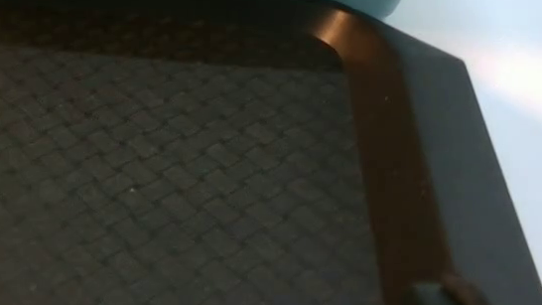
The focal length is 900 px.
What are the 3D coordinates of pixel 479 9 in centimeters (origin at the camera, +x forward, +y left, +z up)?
(44.5, -10.0, 6.9)

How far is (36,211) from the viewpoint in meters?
0.297

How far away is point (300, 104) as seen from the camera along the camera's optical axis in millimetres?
360

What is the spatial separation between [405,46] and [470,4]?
9.0 cm

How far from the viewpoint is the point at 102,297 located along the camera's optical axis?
0.900 feet

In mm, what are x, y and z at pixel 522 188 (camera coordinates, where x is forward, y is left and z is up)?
(349, -93, -13)

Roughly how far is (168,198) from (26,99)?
7.5 cm

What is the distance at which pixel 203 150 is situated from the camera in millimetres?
332

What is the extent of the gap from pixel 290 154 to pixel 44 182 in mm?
91

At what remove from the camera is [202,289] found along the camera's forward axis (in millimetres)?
283

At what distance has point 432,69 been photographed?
36.3cm

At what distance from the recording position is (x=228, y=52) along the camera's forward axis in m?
0.381

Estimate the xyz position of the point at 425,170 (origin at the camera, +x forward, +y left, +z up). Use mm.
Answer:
(317, -53, -6)

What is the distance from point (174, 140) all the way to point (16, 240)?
7.4cm

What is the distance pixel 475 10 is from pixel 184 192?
200mm

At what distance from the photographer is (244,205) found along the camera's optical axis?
1.029 feet

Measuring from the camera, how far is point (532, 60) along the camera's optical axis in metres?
0.416

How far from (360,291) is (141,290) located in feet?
0.228
